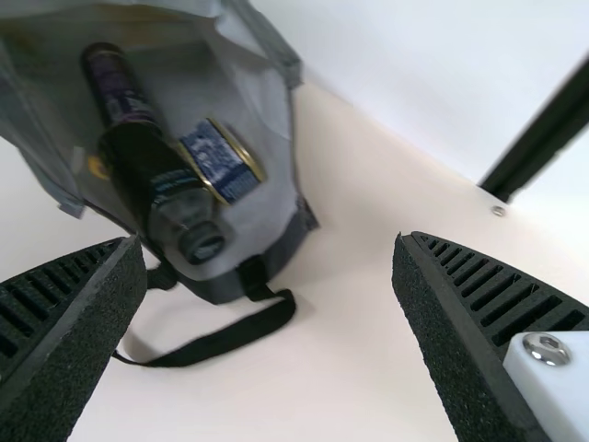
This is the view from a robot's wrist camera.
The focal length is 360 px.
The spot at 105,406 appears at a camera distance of 28.3 centimeters.
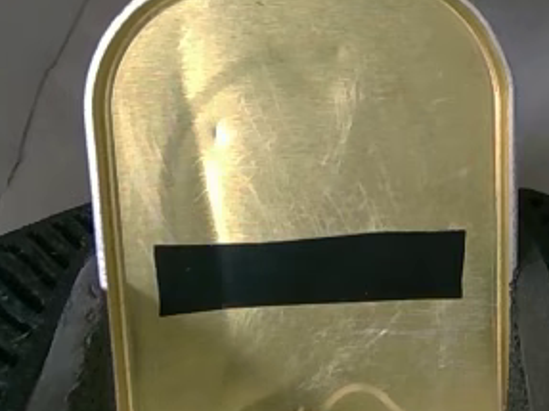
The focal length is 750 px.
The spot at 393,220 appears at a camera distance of 9.8 centimeters.
